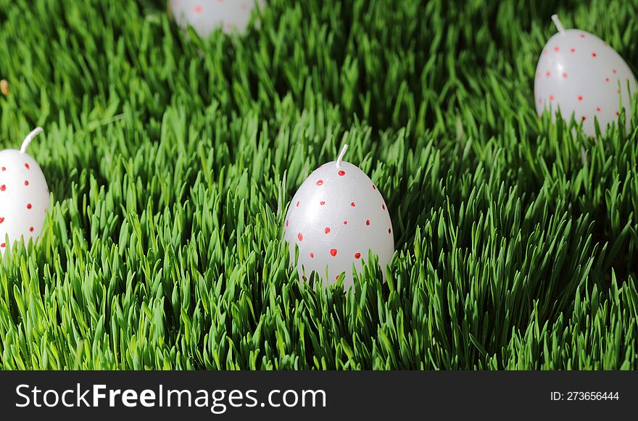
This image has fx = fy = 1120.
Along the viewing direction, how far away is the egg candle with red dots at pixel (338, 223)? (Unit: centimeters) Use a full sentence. The distance from the camera to the egg candle with red dots at pixel (338, 223) is 47.0 centimeters.
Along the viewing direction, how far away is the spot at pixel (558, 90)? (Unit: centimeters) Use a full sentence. The distance from the camera to the spot at pixel (558, 90) is 56.3 centimeters.
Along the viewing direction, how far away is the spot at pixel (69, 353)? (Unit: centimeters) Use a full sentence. The distance from the camera to the spot at pixel (69, 353) is 46.9 centimeters.
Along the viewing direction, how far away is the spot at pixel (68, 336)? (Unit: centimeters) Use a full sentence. The distance from the camera to the spot at pixel (68, 336) is 46.6 centimeters.
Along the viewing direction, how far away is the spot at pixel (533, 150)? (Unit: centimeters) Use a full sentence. The distance from the camera to the spot at pixel (533, 150) is 56.4 centimeters.
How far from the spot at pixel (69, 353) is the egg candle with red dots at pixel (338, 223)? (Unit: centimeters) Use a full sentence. From the egg candle with red dots at pixel (338, 223) to the spot at pixel (69, 353) it is 12.5 centimeters.
